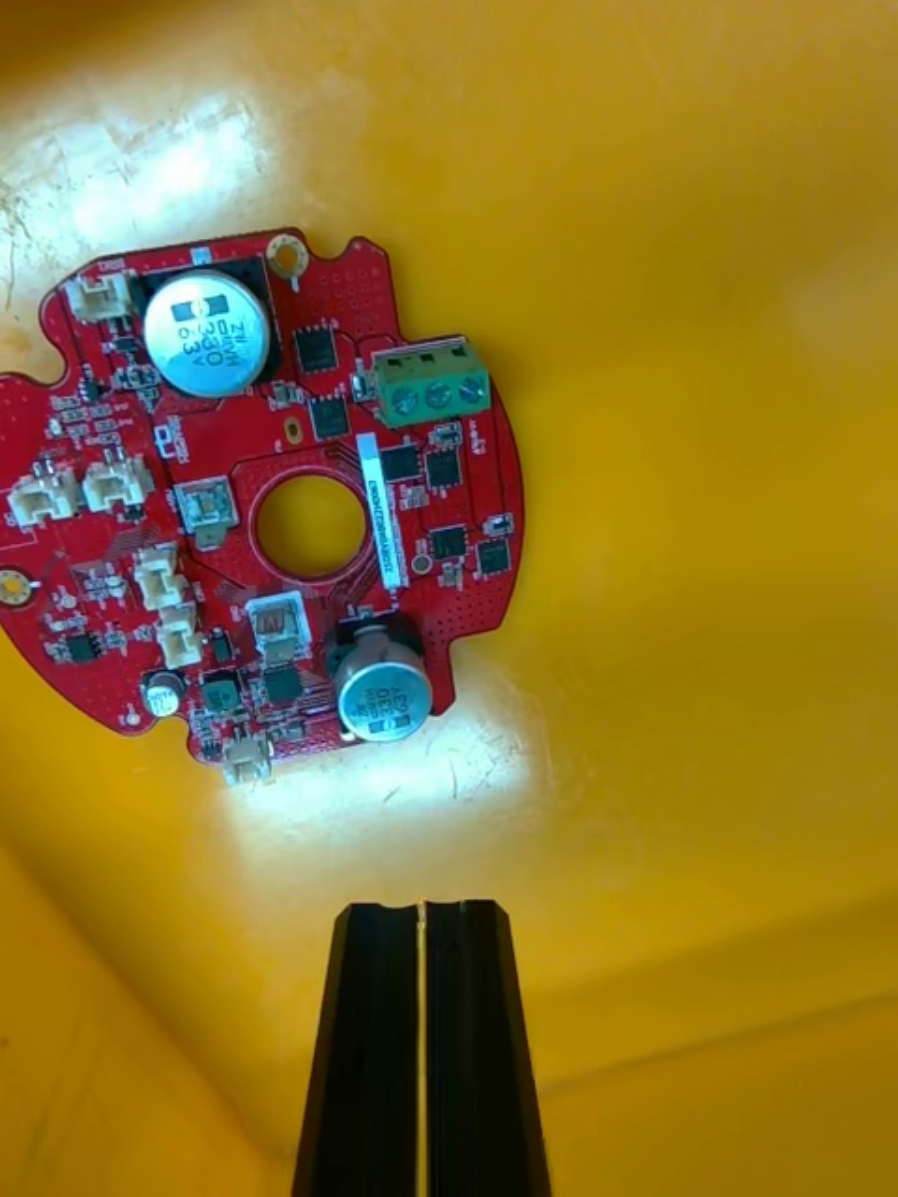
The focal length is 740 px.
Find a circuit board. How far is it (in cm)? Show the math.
Pixel: (262, 543)
Edges: (261, 234), (261, 775)
Apparent span = 775 - 234 = 541 px
Actual span ~ 9.8 cm
Depth = focal length * actual span / apparent span = 740 * 9.8 / 541 = 13.4 cm
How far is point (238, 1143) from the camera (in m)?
0.207
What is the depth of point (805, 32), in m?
0.103
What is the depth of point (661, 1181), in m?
0.186
